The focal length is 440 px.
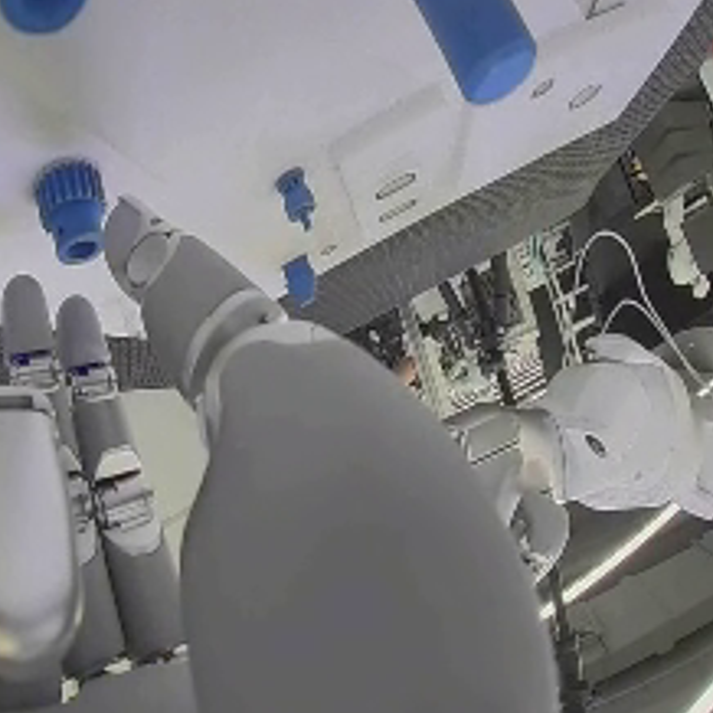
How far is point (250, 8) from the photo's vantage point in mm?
94

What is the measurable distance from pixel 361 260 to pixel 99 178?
290mm

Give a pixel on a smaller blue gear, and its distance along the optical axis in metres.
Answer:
(70, 197), 0.106 metres

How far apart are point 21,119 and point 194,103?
5.0 cm

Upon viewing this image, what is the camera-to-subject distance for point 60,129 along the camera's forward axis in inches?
3.72

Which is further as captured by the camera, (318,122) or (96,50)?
(318,122)

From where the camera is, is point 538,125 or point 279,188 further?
point 538,125

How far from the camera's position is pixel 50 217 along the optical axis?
0.105 metres

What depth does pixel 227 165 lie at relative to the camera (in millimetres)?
156

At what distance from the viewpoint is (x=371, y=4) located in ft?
0.365

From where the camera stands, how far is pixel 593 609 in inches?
126.02

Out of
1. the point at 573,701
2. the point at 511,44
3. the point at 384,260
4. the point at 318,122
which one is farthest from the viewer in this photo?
the point at 573,701

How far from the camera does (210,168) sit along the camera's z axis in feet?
0.501

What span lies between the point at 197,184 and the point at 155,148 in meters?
0.034

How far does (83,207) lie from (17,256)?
1.97 inches

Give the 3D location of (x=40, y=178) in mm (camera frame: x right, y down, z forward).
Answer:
(-90, -46, 105)

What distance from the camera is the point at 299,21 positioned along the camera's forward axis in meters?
0.106

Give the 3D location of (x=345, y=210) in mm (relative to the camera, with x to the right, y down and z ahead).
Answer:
(-5, -67, 258)
